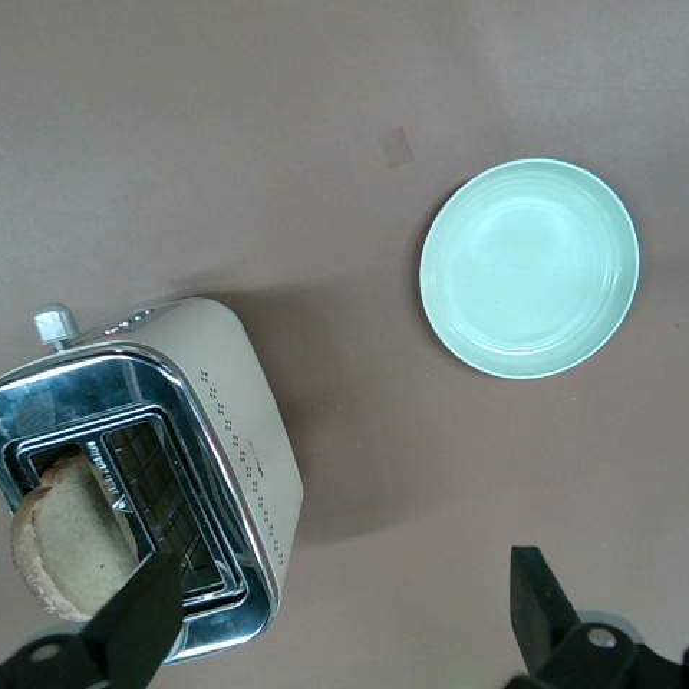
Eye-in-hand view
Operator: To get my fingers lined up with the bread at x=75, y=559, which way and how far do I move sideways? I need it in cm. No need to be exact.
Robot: 19 centimeters left or so.
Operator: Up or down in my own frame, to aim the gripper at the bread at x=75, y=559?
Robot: You'd move down.
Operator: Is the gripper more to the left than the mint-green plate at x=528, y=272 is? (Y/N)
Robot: Y
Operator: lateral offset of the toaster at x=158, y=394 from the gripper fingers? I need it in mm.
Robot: 135 millimeters left, roughly.
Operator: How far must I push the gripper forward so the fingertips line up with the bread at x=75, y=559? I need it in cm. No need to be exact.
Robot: The bread at x=75, y=559: 19 centimeters.
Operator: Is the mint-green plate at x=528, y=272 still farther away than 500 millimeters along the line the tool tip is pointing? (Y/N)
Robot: N
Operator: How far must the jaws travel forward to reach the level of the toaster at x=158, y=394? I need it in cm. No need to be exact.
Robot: Still 19 centimeters.
